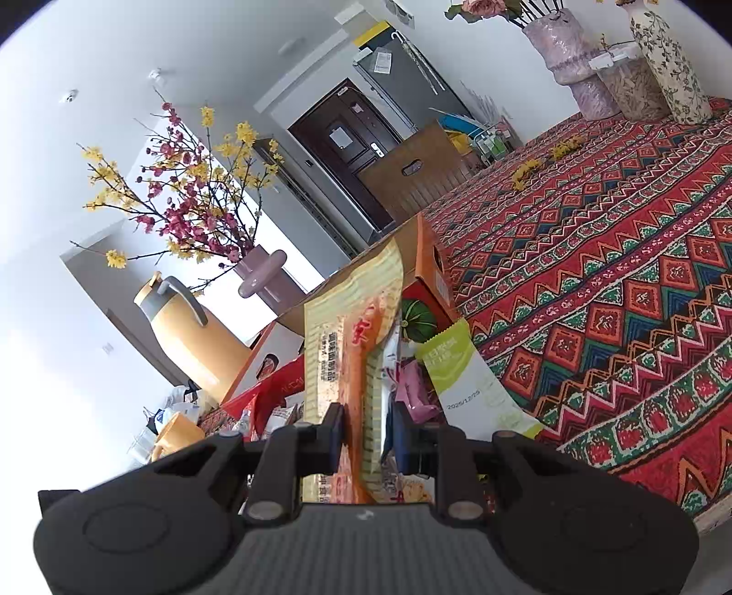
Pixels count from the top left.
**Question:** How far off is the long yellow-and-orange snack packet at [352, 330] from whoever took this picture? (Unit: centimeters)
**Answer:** 15.6 cm

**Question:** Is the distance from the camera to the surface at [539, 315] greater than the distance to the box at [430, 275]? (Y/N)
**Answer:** N

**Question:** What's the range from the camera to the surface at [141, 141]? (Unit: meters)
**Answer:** 2.495 m

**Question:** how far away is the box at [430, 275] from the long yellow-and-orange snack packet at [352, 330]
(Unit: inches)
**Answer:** 7.1 in

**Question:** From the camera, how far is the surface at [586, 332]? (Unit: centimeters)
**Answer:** 20.5 cm

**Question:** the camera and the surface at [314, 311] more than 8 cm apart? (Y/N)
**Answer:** Y

